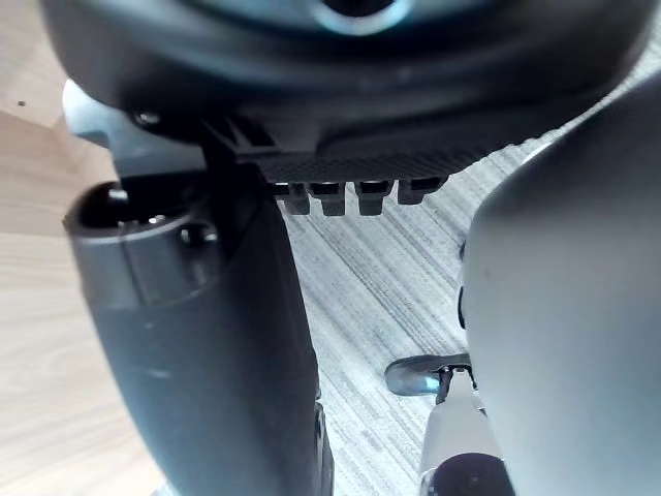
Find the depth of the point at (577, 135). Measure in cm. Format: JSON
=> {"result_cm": 8.2}
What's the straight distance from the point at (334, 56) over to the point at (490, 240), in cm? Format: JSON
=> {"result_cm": 8.6}
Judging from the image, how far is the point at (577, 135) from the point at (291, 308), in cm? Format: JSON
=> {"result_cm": 8.7}
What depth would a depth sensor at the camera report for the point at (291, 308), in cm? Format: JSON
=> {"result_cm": 6.3}
